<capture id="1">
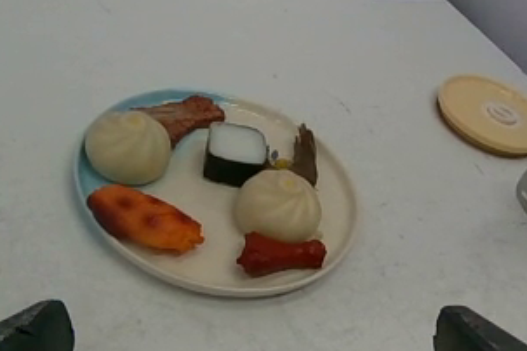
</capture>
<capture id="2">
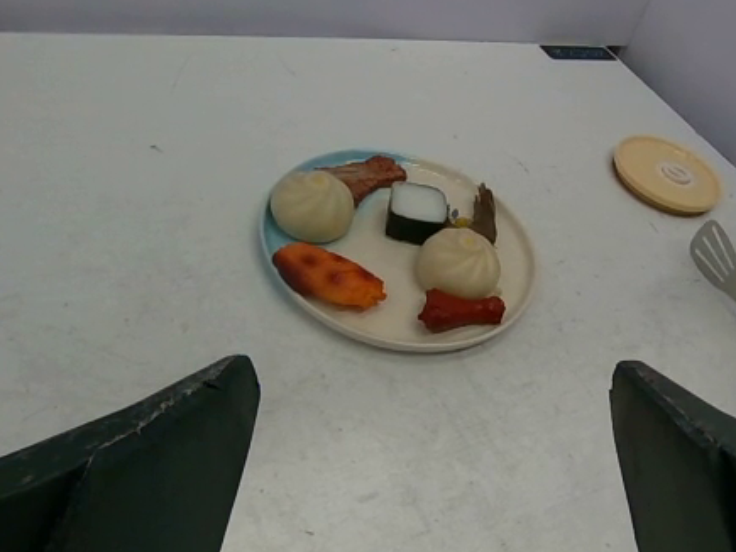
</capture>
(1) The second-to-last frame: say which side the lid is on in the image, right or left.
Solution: Right.
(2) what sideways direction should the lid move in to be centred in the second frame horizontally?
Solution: Left.
